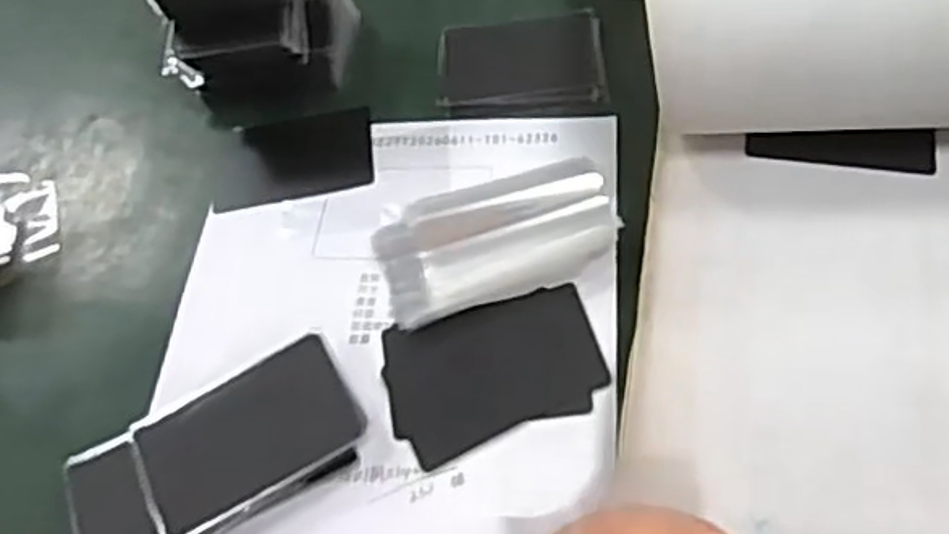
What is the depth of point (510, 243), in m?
0.452
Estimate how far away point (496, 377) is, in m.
0.422
